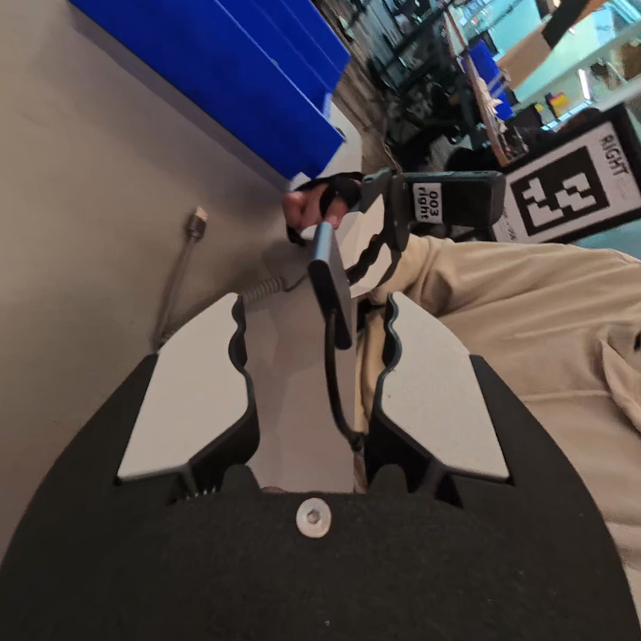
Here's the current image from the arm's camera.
Give the depth of the blue bin at pixel (215, 63) relative to the camera. [m]
Answer: 0.287 meters
How far back from the lens is the beige sleeve at pixel (497, 325)? [m]
Answer: 0.478 meters
Please give distance of the blue bin at pixel (215, 63) from the hub at pixel (333, 280). [m]
Answer: 0.302 meters
In terms of depth, which comes first from the camera: the hub at pixel (333, 280) or the silver plug at pixel (196, 222)?
Answer: the hub
Relative to the camera, is the point at (133, 581) farther off than the point at (145, 209)? Answer yes or no.
Answer: no
What is the distance between the beige sleeve at pixel (497, 325) and the silver plug at pixel (196, 222), measured point to point? [m]
Answer: 0.466 meters
